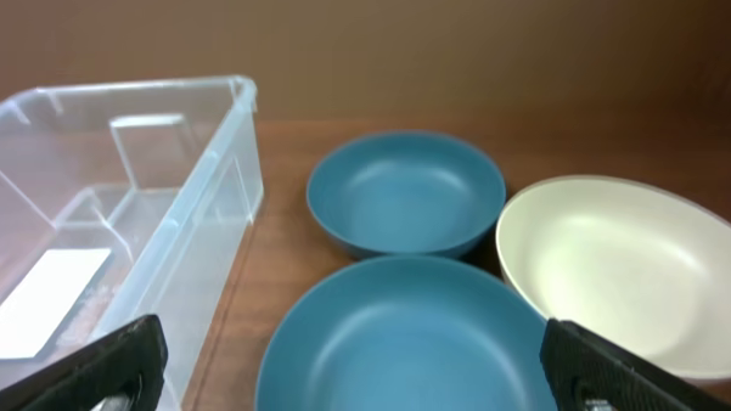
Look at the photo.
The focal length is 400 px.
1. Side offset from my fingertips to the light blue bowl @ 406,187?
49 mm right
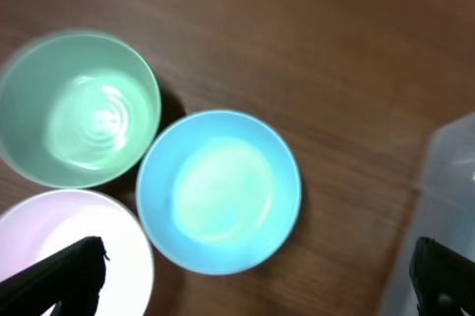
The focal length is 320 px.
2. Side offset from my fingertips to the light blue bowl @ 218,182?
36 mm left
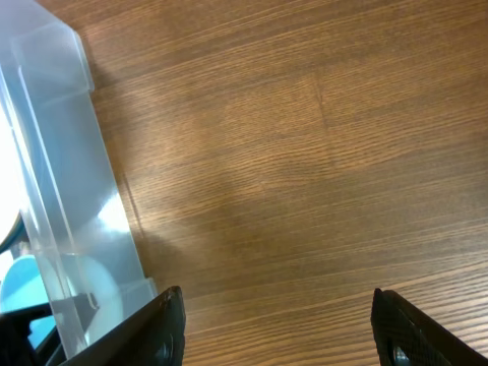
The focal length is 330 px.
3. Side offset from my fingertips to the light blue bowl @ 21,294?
235 mm left
